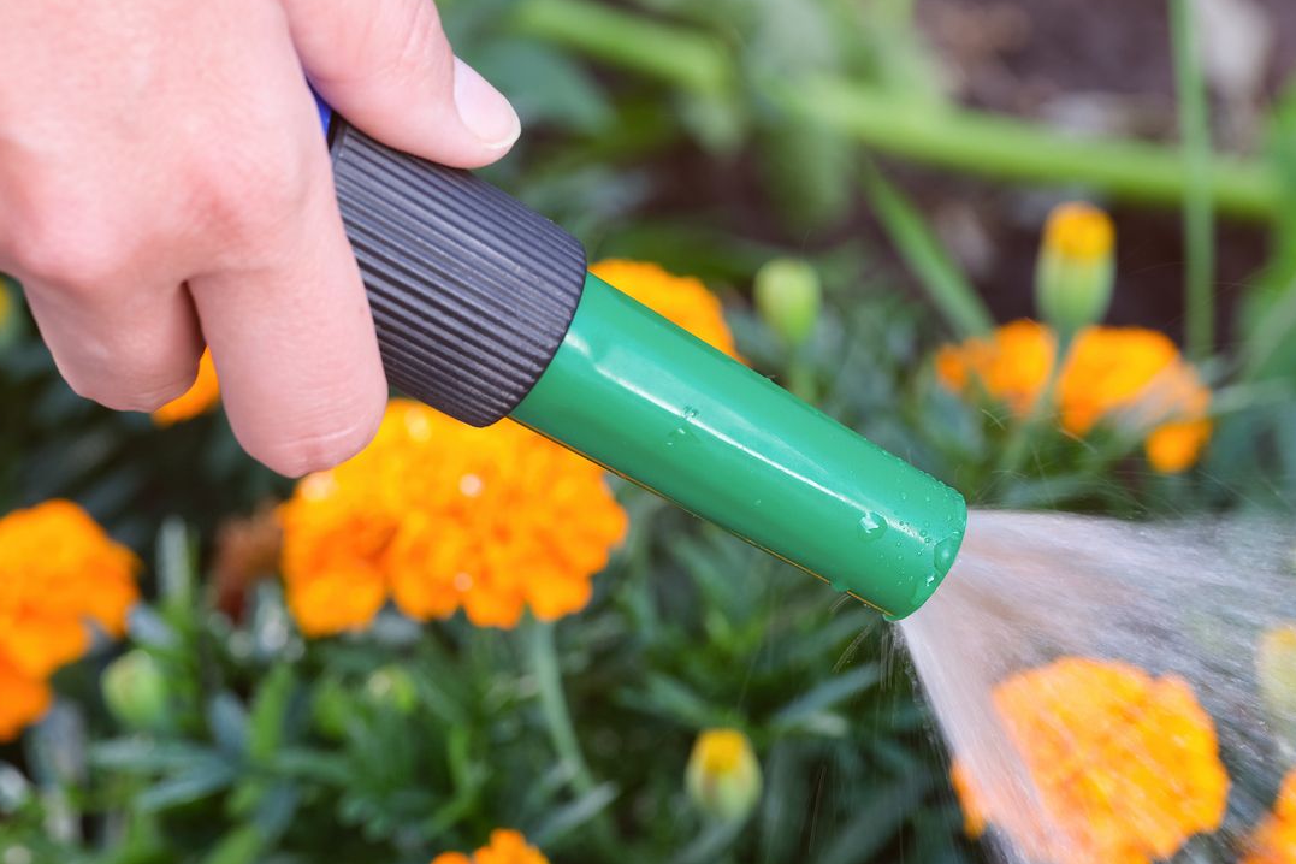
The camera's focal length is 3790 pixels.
Question: Is the yellow marigold flower at x=449, y=527 in excess of 1000 millimetres from the lens?
Answer: no

Question: Find the distance between the garden hose nozzle at x=623, y=378 and the camera. Give it in millimeters. Roughly is fine. Spell it out.
Answer: five hundred seventeen millimetres

Question: I need to know which is nearer the camera, the spot at x=395, y=23 or the spot at x=558, y=678.
Answer: the spot at x=395, y=23

Question: If I'm looking through this camera, how far away is the spot at x=1060, y=445? Give it in millimeters. Roughly is fine. Spell it out.
Answer: six hundred eighty-eight millimetres

Question: Range to the spot at x=1100, y=613? Give it in millimeters. Roughly is fine. Spell it out.
Answer: six hundred eighteen millimetres

Question: Judging from the image, how far is the garden hose nozzle at x=623, y=378 from the yellow marigold flower at x=449, y=527? Give it in millimeters. Roughly is fine. Spell it out.
Answer: seventy-two millimetres

